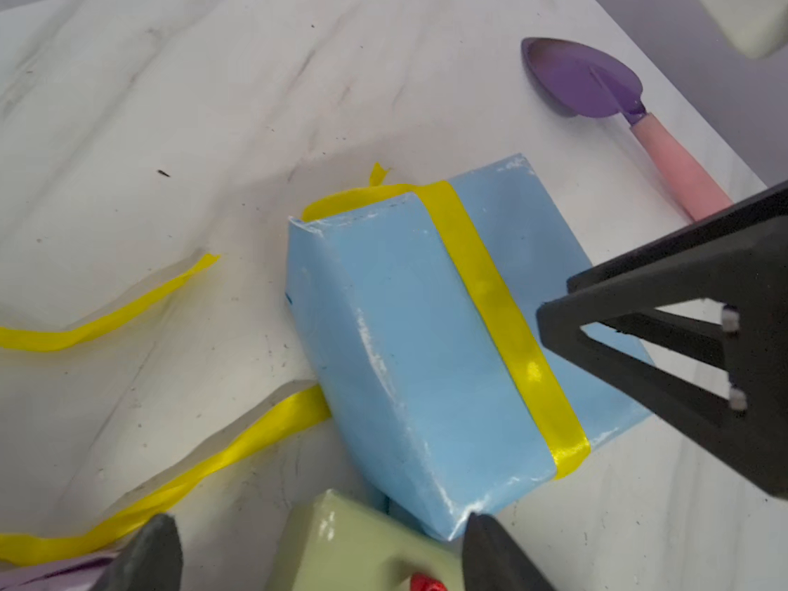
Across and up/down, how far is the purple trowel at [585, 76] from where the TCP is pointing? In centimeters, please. Correction is 20.2 centimeters to the right and 4.8 centimeters up.
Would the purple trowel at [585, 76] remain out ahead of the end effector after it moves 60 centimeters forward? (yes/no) No
